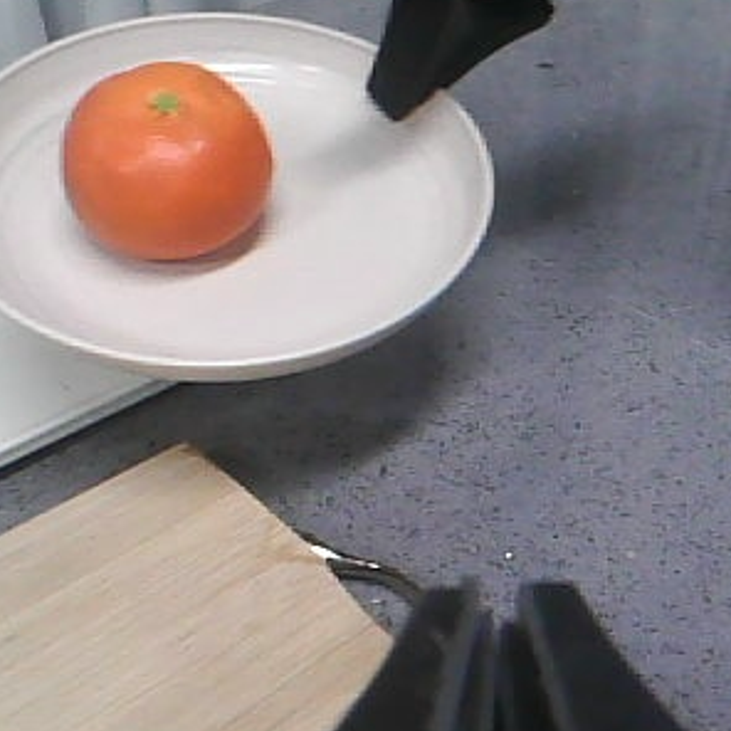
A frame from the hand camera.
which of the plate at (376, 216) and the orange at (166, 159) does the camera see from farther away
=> the plate
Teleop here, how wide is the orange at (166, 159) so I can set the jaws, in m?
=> 0.071 m
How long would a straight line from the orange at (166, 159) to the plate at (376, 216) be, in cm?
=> 9.0 cm
